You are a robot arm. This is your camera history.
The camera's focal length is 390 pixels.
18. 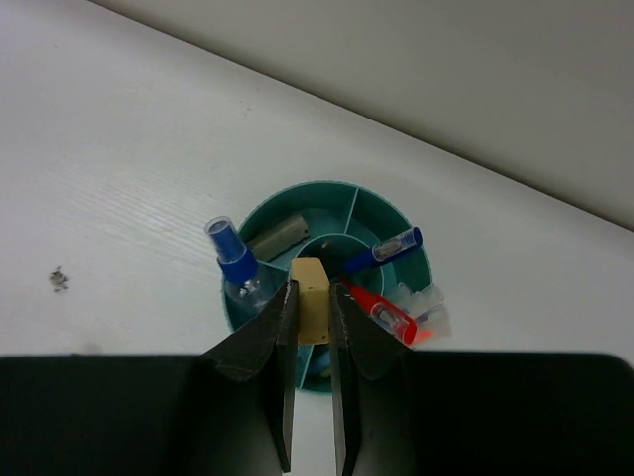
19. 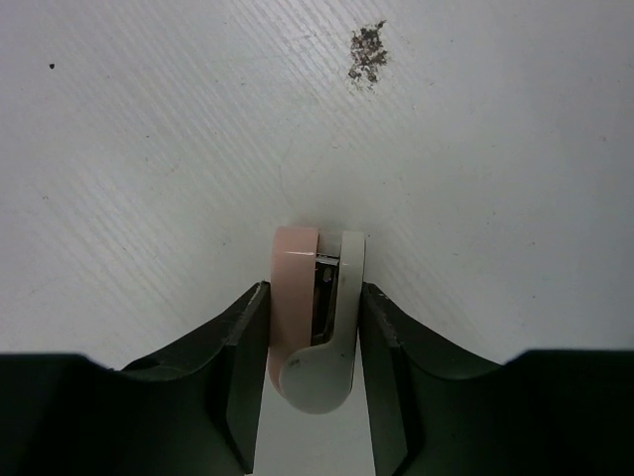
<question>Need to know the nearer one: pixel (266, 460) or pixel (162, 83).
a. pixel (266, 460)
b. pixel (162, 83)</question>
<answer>b</answer>
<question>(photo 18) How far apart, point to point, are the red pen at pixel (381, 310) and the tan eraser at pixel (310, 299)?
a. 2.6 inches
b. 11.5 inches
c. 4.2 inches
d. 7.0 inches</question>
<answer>c</answer>
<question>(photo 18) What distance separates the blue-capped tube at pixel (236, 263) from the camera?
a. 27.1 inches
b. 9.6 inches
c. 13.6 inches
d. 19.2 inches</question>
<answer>b</answer>
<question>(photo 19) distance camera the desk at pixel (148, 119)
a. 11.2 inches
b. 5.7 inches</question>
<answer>b</answer>
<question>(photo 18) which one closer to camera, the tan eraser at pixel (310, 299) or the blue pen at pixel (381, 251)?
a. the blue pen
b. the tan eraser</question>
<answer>b</answer>
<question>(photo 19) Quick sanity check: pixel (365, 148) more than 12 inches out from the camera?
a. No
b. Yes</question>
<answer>a</answer>
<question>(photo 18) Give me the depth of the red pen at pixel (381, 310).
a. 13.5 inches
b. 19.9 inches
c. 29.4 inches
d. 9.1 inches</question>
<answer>d</answer>
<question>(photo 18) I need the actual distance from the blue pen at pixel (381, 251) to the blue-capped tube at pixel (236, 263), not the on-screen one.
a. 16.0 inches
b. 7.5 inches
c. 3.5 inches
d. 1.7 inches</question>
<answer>c</answer>
